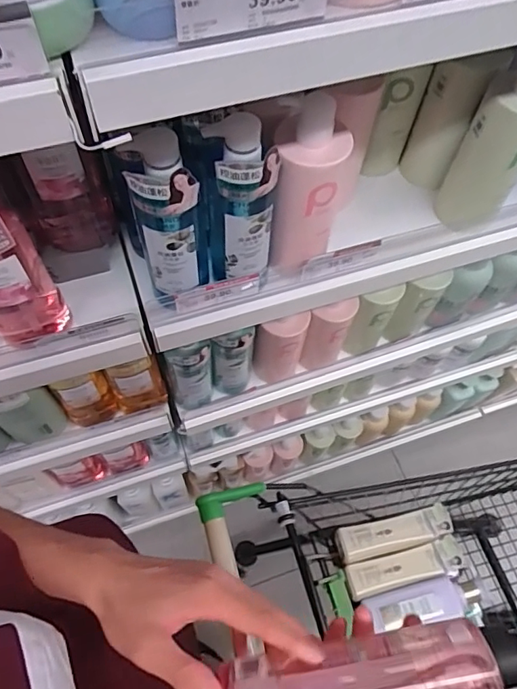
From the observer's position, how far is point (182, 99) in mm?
316

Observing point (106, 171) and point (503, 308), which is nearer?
point (106, 171)

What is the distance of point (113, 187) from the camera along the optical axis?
56.7cm

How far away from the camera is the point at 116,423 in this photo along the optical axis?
80.5cm

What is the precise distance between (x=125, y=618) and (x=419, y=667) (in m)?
0.194

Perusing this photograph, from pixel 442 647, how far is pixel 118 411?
0.607 metres

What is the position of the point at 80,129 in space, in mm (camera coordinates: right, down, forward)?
(-115, -139, 311)

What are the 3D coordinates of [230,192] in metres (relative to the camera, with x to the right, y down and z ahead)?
(-0.028, -0.144, 0.462)

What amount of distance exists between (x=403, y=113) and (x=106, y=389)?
1.928 ft

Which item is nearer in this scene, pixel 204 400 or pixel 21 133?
pixel 21 133

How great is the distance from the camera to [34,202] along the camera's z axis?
1.681 ft

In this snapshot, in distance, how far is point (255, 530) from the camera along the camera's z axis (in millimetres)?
1454

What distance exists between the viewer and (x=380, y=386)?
120.3cm

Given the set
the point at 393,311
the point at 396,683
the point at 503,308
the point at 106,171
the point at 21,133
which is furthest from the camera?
the point at 503,308

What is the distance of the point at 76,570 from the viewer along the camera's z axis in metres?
0.369

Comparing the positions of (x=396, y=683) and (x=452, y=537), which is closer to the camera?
(x=396, y=683)

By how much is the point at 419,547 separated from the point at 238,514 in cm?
60.2

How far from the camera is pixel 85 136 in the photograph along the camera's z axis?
1.030 feet

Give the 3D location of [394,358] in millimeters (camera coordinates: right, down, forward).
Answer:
(247, 23, 931)

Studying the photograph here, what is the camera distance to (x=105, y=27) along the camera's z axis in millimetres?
296

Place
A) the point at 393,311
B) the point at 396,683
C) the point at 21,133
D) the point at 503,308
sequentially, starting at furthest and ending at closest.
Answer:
the point at 503,308
the point at 393,311
the point at 396,683
the point at 21,133

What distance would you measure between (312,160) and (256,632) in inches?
15.87

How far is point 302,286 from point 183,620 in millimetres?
397
